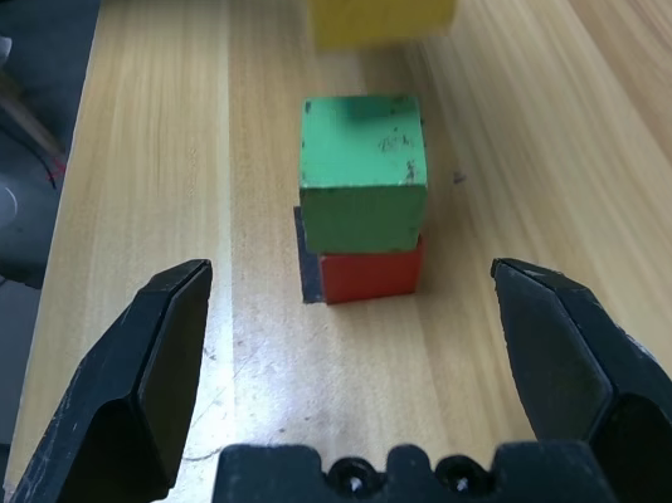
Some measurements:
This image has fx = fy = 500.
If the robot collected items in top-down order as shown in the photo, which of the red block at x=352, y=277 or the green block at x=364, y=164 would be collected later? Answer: the red block
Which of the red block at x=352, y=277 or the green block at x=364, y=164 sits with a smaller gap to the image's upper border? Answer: the green block
